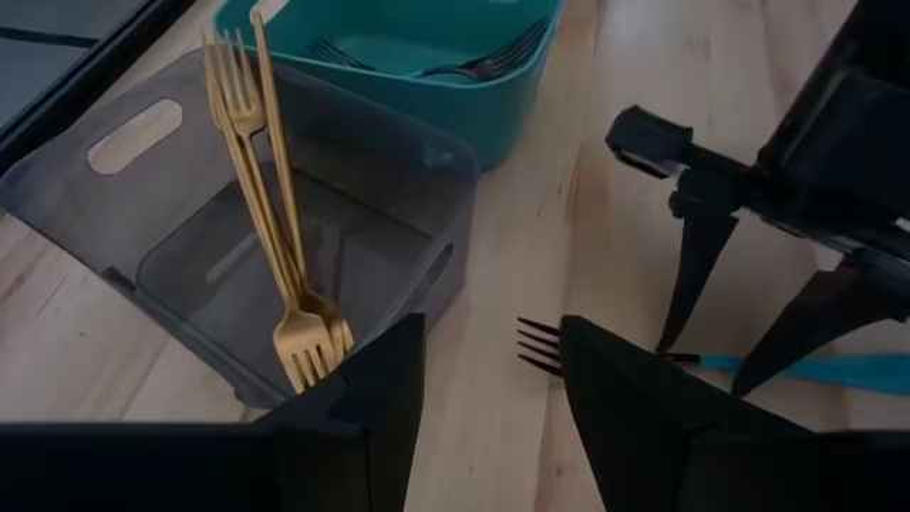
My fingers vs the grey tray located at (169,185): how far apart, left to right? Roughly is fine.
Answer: left by 183 mm
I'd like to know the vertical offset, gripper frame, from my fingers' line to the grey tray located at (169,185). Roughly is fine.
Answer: up by 4 mm
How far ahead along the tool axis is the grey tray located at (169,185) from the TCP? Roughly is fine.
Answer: 174 mm
